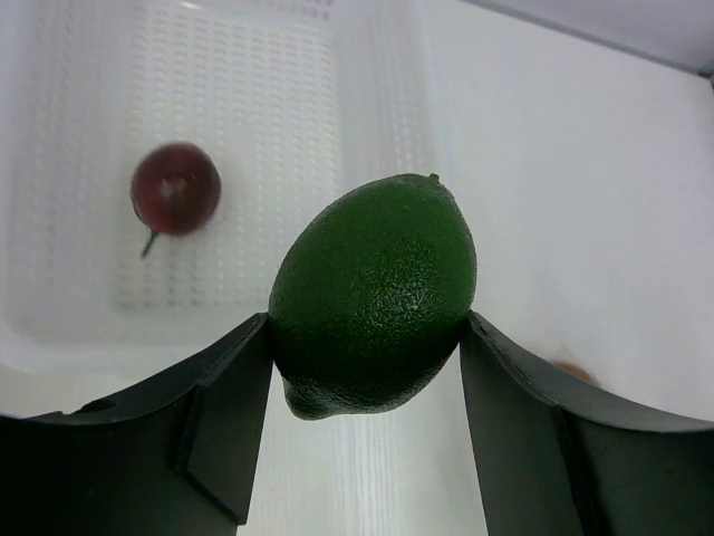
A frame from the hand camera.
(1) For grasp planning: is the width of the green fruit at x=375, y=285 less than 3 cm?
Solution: No.
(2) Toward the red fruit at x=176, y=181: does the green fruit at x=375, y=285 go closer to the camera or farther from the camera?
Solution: Farther.
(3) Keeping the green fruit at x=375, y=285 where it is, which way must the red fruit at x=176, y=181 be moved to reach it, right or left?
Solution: Right.
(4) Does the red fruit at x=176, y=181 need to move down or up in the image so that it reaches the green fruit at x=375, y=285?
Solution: Down.
